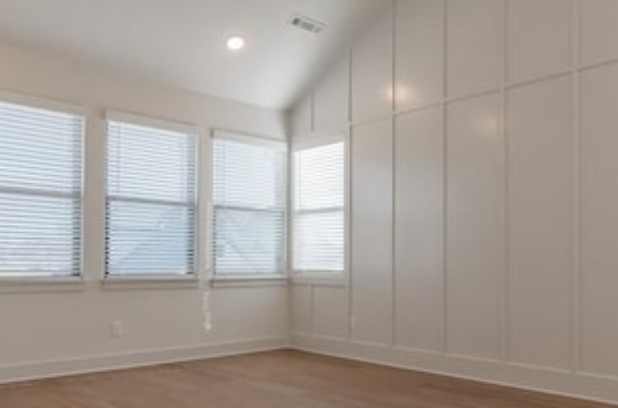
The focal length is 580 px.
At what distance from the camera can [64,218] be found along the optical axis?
5361 mm

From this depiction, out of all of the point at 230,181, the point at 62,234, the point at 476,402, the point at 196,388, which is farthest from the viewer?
the point at 230,181

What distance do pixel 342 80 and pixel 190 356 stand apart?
10.7 ft

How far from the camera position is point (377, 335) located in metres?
5.55

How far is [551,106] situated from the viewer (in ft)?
14.2

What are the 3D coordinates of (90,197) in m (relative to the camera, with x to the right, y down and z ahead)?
(-1.92, -0.01, 5.49)

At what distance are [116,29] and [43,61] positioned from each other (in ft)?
2.29

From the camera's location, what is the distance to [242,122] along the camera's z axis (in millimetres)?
6634

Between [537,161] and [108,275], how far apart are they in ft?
12.8

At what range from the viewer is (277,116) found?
22.8 feet

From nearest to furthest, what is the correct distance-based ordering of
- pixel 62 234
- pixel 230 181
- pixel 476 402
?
pixel 476 402, pixel 62 234, pixel 230 181

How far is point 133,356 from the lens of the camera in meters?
5.53

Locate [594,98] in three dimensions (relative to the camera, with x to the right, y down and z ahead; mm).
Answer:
(2065, -749, 4071)

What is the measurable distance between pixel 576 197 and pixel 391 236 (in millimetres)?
1914

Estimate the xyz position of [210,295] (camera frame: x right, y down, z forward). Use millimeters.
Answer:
(-1008, 991, 6141)

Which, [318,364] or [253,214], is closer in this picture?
[318,364]

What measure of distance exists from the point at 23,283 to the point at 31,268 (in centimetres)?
14

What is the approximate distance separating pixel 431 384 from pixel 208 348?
2.56 m

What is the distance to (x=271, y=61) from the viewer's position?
6140 millimetres

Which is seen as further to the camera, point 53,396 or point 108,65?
point 108,65

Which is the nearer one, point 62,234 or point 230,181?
point 62,234

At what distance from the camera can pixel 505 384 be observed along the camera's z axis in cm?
432

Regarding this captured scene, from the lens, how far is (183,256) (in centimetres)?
603
